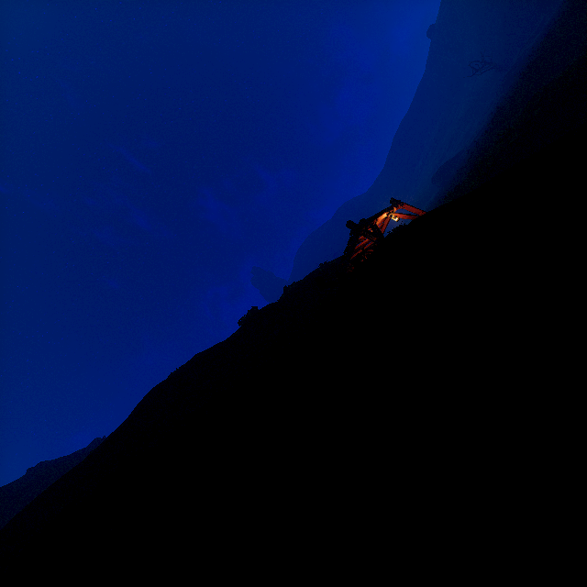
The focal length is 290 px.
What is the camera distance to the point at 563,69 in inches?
755

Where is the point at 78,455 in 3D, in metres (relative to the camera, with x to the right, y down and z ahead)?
(-21.38, 16.09, 29.17)

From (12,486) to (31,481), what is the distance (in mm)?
1366

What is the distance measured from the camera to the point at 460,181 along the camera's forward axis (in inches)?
1215

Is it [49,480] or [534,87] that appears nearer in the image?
[534,87]

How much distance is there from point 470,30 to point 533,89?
5919 cm

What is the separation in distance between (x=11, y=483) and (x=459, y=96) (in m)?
104

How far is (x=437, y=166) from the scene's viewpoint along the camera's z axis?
230ft

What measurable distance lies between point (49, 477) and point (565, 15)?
5638 centimetres

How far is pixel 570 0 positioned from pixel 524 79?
6.74 m

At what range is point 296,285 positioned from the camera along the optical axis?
17.8 metres

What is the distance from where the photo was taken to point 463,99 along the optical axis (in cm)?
6831

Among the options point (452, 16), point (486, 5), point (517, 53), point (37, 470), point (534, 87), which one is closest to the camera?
point (534, 87)

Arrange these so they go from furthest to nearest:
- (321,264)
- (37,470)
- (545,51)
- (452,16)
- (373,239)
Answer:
(452,16), (37,470), (545,51), (321,264), (373,239)

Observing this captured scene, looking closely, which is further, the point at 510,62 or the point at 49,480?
the point at 510,62

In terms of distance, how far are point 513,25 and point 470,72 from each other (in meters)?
22.2

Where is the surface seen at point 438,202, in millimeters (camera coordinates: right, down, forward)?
(17878, -11223, 36094)

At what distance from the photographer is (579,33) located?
770 inches

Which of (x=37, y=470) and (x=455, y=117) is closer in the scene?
(x=37, y=470)

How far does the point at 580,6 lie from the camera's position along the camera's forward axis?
67.2ft

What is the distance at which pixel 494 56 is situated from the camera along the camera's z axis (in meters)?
53.2

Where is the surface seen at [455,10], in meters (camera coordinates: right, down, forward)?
(36.37, -63.57, 65.94)

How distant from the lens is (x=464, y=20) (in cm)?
6200
